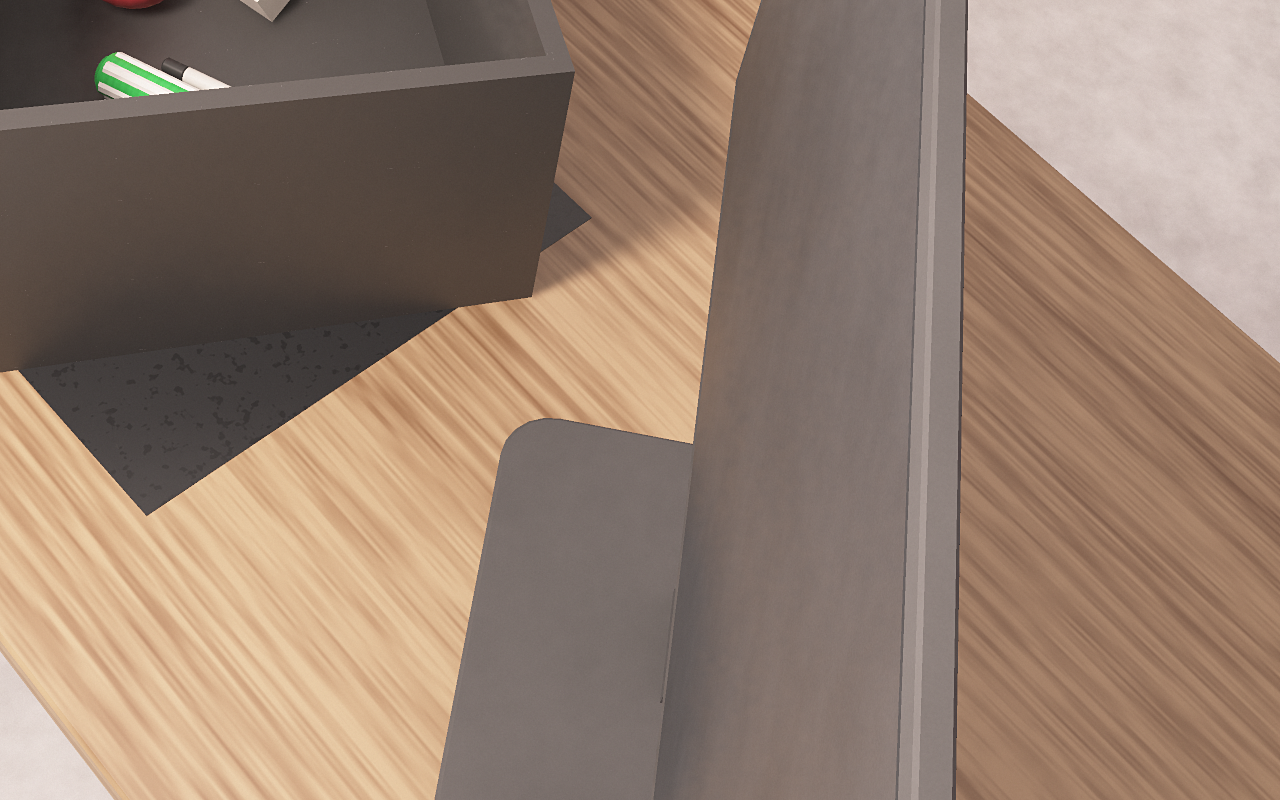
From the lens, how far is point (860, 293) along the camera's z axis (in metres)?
0.412

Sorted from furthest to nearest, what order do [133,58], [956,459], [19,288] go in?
[133,58]
[19,288]
[956,459]

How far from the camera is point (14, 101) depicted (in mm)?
859

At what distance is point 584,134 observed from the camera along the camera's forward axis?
3.005 ft

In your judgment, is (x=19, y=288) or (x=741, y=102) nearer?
(x=19, y=288)

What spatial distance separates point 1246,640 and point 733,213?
0.339 meters

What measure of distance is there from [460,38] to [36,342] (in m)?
0.268

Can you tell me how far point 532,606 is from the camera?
752mm

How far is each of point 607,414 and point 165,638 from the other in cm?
23.6

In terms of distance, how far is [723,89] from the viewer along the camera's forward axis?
3.119 feet

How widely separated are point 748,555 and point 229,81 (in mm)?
508

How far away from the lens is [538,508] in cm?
77.8

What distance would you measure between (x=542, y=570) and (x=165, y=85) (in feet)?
1.064

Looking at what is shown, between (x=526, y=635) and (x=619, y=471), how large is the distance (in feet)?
0.320

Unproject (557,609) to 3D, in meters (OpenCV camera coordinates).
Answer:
(-0.038, 0.095, 0.753)

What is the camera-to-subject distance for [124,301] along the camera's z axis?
0.760 metres

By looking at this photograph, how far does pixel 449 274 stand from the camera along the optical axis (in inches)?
32.05

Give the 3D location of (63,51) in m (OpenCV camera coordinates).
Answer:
(-0.307, -0.186, 0.882)

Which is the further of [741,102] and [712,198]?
[712,198]

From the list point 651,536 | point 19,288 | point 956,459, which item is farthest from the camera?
point 651,536

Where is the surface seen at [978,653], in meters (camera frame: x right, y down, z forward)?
(0.161, 0.121, 0.788)

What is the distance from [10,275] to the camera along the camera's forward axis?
0.721 m

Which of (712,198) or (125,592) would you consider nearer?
(125,592)
